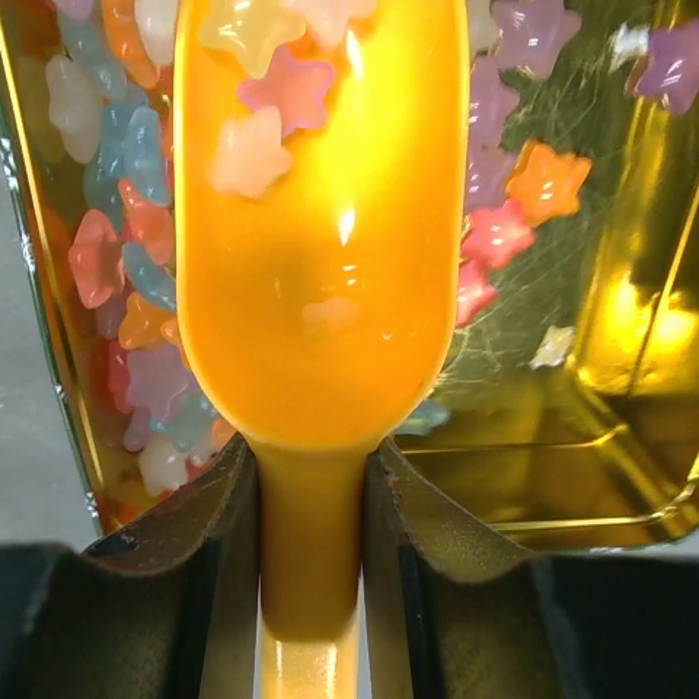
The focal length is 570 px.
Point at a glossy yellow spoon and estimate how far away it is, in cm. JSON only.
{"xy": [319, 283], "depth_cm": 11.6}
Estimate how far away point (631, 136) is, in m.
0.158
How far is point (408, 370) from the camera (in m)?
0.116
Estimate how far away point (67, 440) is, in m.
0.209
